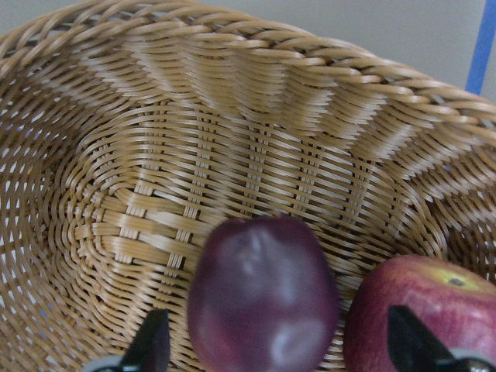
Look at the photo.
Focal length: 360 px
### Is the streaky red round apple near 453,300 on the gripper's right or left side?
Right

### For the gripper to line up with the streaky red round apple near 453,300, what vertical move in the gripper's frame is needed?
Up by 0.8 centimetres

